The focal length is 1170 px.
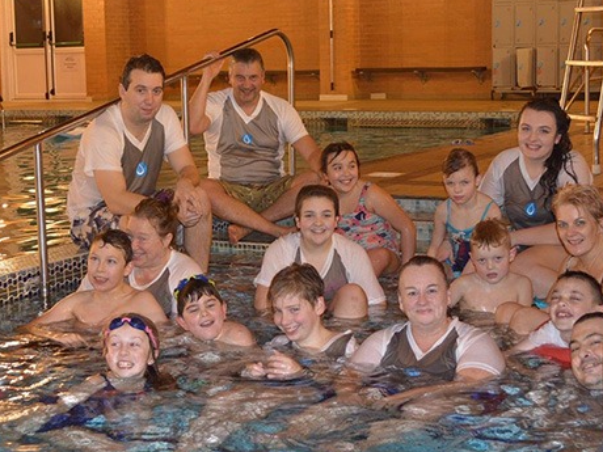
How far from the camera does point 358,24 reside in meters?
20.3

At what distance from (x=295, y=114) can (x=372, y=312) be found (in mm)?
2152

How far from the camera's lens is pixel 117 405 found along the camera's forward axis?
4.61m

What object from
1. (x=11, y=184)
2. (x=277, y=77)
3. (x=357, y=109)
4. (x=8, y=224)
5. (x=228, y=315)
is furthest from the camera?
(x=277, y=77)

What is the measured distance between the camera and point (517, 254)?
645 centimetres

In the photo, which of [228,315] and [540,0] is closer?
[228,315]

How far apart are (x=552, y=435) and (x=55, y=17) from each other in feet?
69.1

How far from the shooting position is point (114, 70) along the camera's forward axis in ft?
74.0

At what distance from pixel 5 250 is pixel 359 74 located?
526 inches

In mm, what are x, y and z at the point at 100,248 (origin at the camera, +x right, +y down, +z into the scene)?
(-956, 106, 5514)

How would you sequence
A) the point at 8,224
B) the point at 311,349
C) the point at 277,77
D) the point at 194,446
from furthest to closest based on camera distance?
the point at 277,77 > the point at 8,224 > the point at 311,349 > the point at 194,446

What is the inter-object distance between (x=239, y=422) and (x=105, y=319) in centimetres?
156

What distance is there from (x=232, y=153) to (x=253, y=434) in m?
3.94

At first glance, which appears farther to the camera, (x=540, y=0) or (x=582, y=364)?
(x=540, y=0)

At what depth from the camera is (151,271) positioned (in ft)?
19.8

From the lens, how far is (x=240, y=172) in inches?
315

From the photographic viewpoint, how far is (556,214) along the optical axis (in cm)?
537

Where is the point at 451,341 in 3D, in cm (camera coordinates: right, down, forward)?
(61, 47, 475)

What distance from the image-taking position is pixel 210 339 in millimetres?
5372

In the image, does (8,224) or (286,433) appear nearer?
(286,433)

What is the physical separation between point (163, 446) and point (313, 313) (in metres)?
1.15

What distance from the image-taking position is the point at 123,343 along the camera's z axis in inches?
188

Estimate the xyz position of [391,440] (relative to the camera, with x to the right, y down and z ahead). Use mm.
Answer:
(316, 757, 4128)
